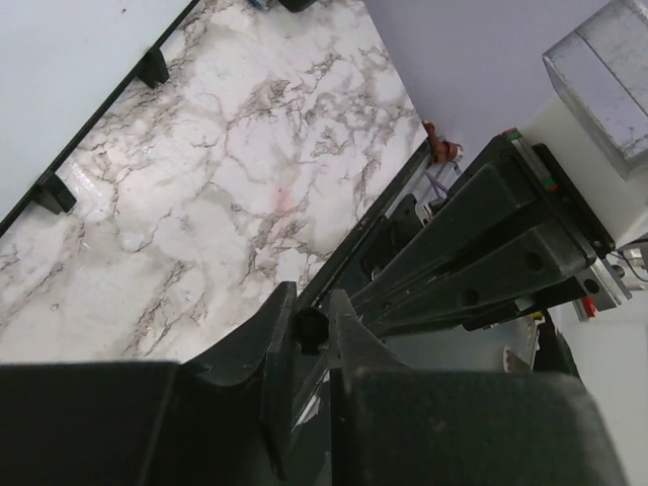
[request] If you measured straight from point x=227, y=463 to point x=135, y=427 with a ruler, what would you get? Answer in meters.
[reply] 0.033 m
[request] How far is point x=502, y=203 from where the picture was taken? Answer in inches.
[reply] 6.1 in
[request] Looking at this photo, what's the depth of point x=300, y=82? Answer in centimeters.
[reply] 52.9 cm
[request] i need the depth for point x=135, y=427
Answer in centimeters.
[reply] 3.5 cm
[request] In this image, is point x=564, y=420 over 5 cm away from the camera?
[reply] no
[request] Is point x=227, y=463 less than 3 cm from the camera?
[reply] no
